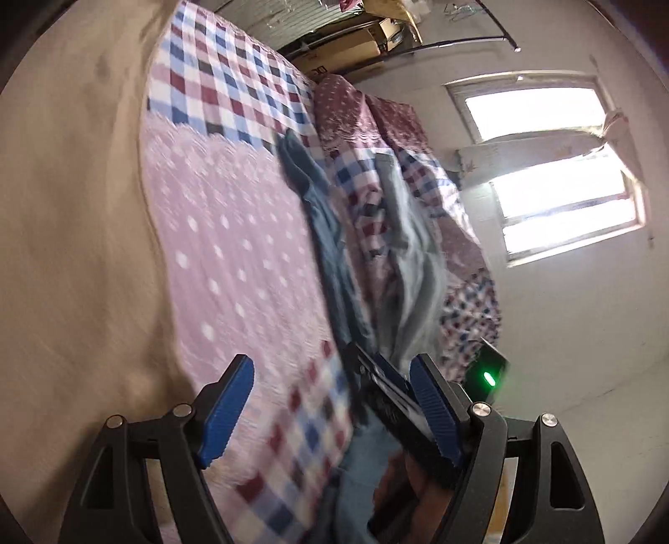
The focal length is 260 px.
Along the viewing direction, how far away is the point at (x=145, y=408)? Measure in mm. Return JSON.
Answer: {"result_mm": 75}
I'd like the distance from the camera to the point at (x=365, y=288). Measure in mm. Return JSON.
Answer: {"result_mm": 468}
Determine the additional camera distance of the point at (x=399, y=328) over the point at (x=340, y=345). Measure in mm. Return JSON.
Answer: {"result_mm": 145}
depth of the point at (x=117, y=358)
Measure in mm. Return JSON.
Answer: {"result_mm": 67}
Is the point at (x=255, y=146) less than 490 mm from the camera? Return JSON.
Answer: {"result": true}
